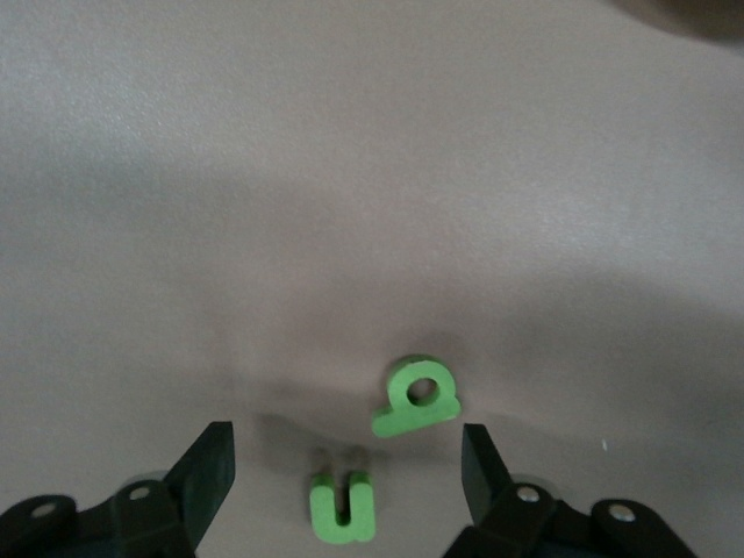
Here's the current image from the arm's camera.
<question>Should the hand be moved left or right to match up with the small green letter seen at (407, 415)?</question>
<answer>right</answer>
